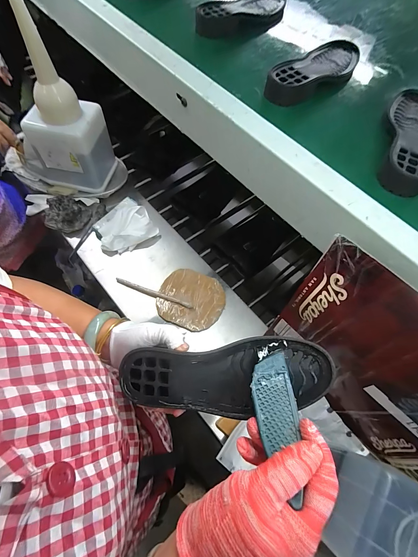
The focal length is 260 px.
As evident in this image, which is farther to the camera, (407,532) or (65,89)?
(65,89)

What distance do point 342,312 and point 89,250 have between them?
592 mm

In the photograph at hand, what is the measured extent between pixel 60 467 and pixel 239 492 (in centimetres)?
13.6

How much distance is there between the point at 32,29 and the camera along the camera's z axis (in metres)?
0.513

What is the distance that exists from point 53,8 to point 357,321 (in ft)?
2.885

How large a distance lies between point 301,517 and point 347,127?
0.486m

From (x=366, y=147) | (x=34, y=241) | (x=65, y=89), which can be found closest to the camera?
(x=366, y=147)

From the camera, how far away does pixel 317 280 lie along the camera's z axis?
37.7 centimetres

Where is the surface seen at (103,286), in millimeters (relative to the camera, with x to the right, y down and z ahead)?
(-264, 28, 634)

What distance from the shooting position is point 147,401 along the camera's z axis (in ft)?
0.858

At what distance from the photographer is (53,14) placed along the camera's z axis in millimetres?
643

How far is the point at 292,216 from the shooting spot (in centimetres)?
40.0

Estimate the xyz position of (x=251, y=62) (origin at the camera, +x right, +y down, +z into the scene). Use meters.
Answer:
(0.069, -0.356, 0.485)

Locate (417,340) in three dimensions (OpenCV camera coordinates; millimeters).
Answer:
(239, 76, 301)

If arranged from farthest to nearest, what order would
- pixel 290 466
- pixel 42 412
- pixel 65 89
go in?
pixel 65 89
pixel 42 412
pixel 290 466

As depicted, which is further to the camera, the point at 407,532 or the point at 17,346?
the point at 407,532

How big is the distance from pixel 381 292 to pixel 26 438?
0.381 meters

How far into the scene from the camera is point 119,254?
2.220ft

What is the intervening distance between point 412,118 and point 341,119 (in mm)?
109

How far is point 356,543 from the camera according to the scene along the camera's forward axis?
28.2cm

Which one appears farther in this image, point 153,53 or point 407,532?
point 153,53

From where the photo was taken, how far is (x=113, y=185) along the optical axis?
0.743 m

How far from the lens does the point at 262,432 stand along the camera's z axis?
20.4 centimetres
